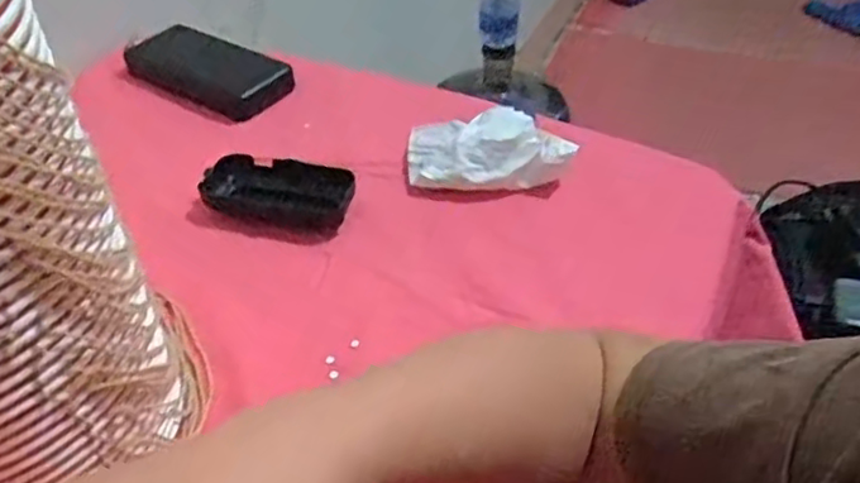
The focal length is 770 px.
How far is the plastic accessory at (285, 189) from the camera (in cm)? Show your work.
Edge pixels: (202, 178), (349, 205)
Real span ≈ 11.1 cm
Span in pixels = √((349 − 202)² + (205 − 178)²) = 149 px
Distance = focal length × real span ÷ span in pixels = 770 × 11.1 ÷ 149 = 57.4 cm
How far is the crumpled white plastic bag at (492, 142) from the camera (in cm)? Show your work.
Edge pixels: (407, 148), (579, 148)
Real span ≈ 13.5 cm
Span in pixels = 579 − 407 = 172 px
Distance = focal length × real span ÷ span in pixels = 770 × 13.5 ÷ 172 = 60.4 cm
